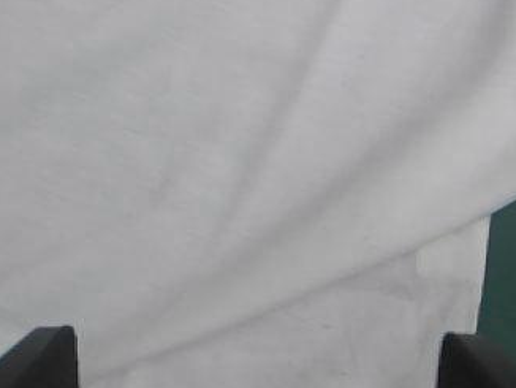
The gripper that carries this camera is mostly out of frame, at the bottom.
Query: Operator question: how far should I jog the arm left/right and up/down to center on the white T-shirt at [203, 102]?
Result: 0.7 inches left / 0.1 inches up
